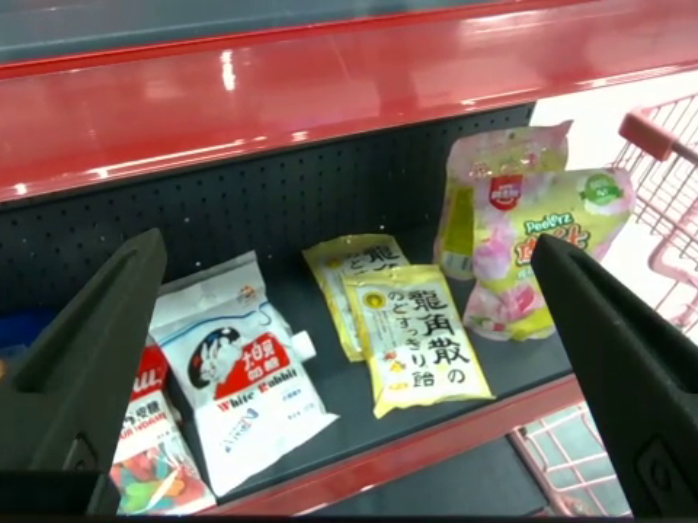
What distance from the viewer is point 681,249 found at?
0.575 m

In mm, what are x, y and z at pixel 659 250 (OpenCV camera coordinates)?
(367, -13, 594)

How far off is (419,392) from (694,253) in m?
0.352

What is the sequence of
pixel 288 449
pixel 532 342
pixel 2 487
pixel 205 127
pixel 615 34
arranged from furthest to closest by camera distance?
pixel 532 342 > pixel 288 449 > pixel 615 34 > pixel 205 127 > pixel 2 487

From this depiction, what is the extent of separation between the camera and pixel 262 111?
0.172 m

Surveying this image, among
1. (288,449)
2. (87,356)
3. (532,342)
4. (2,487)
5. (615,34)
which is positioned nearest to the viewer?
(2,487)

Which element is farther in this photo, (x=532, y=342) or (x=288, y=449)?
(x=532, y=342)

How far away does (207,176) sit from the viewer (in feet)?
1.785

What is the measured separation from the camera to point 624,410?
0.311ft

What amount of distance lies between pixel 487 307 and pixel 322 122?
43.6 centimetres

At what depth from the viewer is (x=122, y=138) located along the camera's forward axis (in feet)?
0.516

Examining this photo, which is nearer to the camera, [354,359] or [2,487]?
[2,487]

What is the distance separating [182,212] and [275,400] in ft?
0.811

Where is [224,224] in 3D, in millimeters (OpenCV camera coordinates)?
(-158, -47, 594)

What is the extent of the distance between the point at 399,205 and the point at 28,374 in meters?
0.643

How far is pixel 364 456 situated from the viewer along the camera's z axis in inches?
19.26

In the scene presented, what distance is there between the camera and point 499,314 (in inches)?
22.31

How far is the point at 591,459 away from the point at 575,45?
2.966ft

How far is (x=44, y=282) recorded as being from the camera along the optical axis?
53.6 cm

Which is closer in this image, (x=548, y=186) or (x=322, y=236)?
(x=548, y=186)

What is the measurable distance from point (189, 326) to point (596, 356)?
0.473 metres

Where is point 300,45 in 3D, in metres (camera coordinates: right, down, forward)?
(-0.018, -0.076, 0.169)

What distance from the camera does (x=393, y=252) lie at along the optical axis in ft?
2.189
